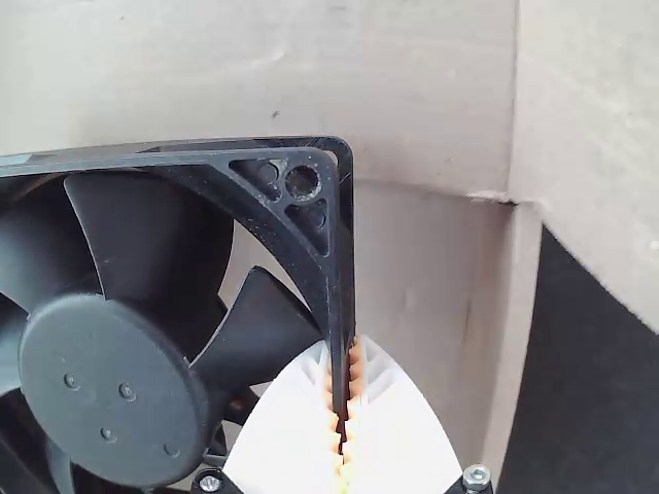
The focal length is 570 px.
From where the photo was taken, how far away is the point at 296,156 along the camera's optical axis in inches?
4.51

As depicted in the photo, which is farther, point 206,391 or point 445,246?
point 445,246

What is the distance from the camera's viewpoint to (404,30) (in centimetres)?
20.4

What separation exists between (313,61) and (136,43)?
0.084 metres

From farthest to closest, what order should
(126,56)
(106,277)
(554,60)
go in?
(126,56) → (554,60) → (106,277)

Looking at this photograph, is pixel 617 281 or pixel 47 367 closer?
pixel 47 367

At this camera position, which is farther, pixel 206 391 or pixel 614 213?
pixel 614 213

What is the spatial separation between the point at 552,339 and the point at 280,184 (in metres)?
0.138

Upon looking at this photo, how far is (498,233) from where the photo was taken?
20.5 cm

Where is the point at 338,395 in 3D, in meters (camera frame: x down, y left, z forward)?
(0.031, 0.000, 0.127)

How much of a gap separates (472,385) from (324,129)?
11.4 cm

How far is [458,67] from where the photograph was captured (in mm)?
201

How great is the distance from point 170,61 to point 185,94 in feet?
0.060

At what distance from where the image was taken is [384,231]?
211 mm

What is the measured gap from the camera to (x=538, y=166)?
0.200 meters

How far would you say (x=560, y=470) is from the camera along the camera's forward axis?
8.23 inches

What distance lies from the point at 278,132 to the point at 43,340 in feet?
0.406

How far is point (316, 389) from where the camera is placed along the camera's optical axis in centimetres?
12.6

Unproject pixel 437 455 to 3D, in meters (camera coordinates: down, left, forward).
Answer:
(0.039, -0.020, 0.106)

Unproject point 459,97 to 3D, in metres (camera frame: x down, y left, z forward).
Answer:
(-0.061, -0.046, 0.203)

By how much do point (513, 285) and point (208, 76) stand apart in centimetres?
14.7

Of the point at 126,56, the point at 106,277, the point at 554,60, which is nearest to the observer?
the point at 106,277

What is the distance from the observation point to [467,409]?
21.3 centimetres
